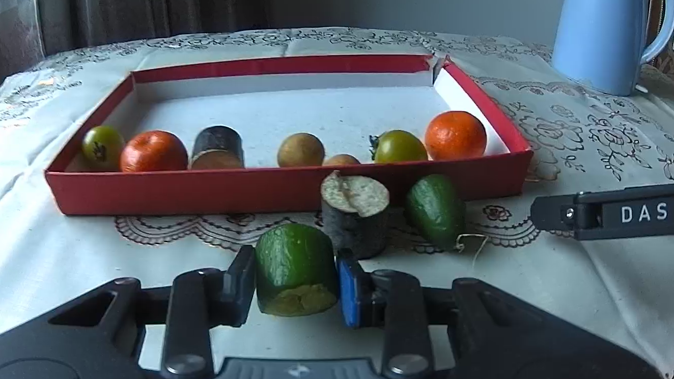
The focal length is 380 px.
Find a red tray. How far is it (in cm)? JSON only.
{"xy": [397, 89], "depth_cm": 37.3}
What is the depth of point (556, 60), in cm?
48.1
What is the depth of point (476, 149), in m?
0.235
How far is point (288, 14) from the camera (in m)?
1.303
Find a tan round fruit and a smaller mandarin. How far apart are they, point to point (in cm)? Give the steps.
Tan round fruit: pixel (301, 149), depth ≈ 23.9 cm
Smaller mandarin: pixel (454, 136), depth ≈ 23.7 cm
Difference in the image plane ≈ 10.2 cm
Depth difference = 23.9 - 23.7 = 0.2 cm
Total distance = sqrt(difference in the image plane^2 + depth difference^2) = sqrt(10.2^2 + 0.2^2) = 10.2 cm
